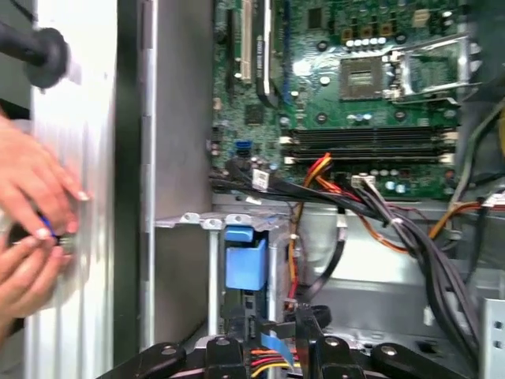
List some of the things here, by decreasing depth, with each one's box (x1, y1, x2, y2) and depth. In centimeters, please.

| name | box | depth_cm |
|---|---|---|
| green motherboard | [211, 0, 465, 200] | 30.7 |
| black cable bundle | [300, 208, 347, 303] | 28.9 |
| orange wire | [316, 177, 505, 253] | 26.5 |
| orange wire | [288, 153, 331, 298] | 25.9 |
| open metal computer case | [25, 0, 505, 379] | 19.9 |
| blue plastic latch | [226, 239, 267, 291] | 19.8 |
| blue plastic latch | [225, 226, 254, 242] | 19.5 |

